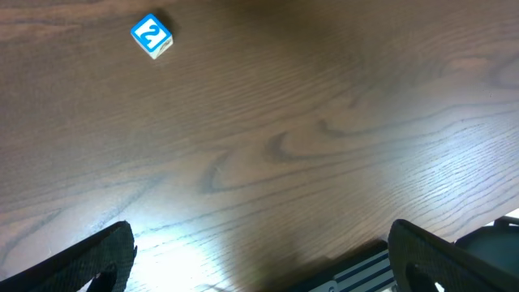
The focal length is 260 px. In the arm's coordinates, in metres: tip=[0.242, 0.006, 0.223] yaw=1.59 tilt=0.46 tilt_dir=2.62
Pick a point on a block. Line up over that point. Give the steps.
Block: pixel (152, 35)
Going straight down, the gripper lands at: (209, 166)
Offset right in the picture ≈ -0.062 m
Offset up in the picture ≈ 0.139 m
Picture right, in the arm's axes = (cos(yaw), sin(yaw)) = (cos(1.59), sin(1.59)) = (-0.019, 1.000)
Picture up, in the arm's axes = (-sin(yaw), cos(yaw)) = (-1.000, -0.019)
Move = offset right · picture right + offset up · picture up = -0.062 · (-0.019, 1.000) + 0.139 · (-1.000, -0.019) = (-0.138, -0.065) m
Goal = tip + move = (0.242, 0.006) + (-0.138, -0.065) = (0.104, -0.059) m
Distance to move = √((-0.138)² + (-0.065)²) = 0.153 m
Lined up before the move (within 0.02 m)? 0.153 ≥ 0.02, so no
